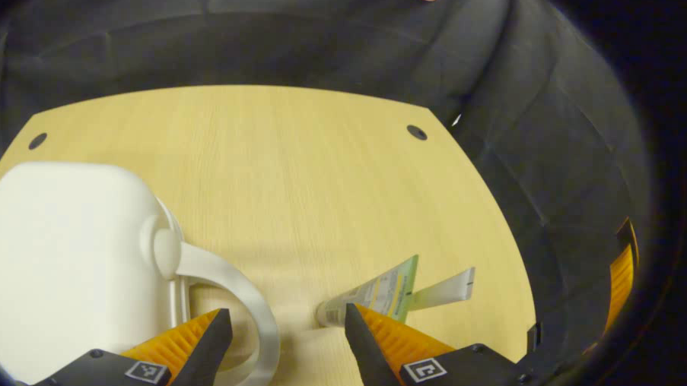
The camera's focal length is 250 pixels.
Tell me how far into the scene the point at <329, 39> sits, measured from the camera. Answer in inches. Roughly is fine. 22
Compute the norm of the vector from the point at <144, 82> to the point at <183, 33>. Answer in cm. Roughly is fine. 23
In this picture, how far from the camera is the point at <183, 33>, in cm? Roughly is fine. 41
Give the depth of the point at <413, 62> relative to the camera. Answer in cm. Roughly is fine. 71
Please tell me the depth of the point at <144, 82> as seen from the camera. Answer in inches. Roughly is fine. 19
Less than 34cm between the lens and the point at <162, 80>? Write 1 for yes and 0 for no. 0
